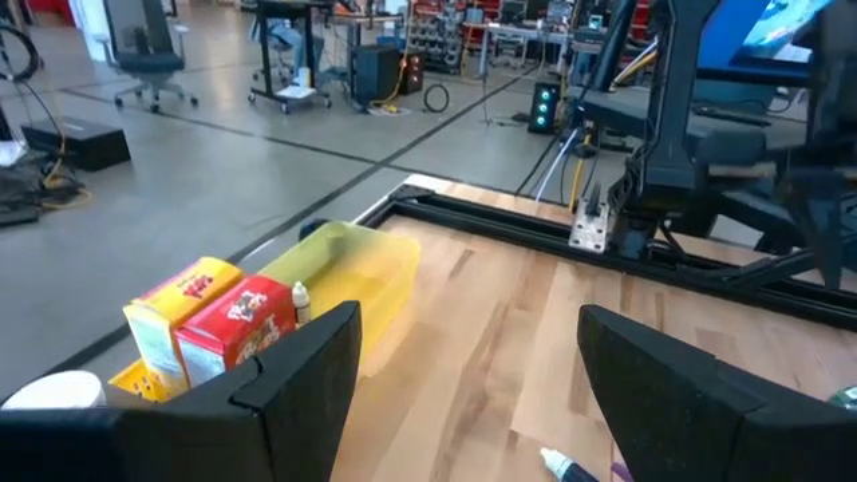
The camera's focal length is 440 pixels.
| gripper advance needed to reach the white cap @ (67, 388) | 0.104 metres |
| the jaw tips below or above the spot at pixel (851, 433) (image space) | above |
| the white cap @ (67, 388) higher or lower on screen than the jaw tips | lower |
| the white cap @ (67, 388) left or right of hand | left |
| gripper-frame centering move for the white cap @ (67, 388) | left 0.218 metres and down 0.105 metres |
